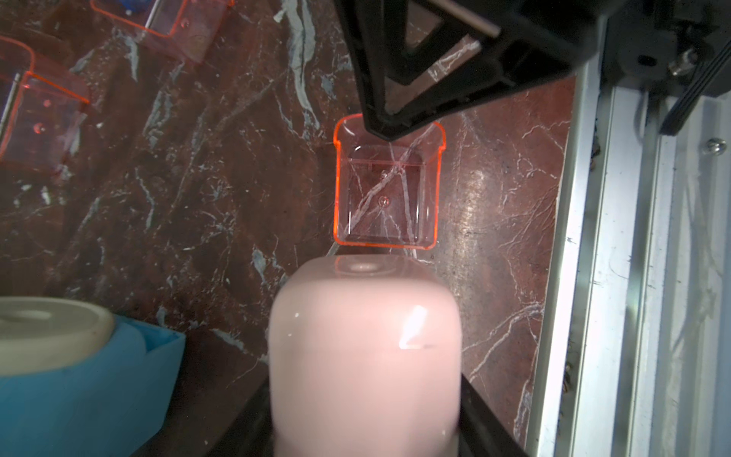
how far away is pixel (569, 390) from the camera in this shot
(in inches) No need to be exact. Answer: roughly 6 in
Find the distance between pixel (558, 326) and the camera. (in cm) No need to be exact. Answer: roughly 15 cm
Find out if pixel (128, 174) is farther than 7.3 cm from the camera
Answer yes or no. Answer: yes
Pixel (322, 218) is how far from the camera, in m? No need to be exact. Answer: roughly 0.15 m
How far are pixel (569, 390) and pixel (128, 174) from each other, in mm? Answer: roughly 287 mm
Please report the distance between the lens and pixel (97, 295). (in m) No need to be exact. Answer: roughly 0.15 m
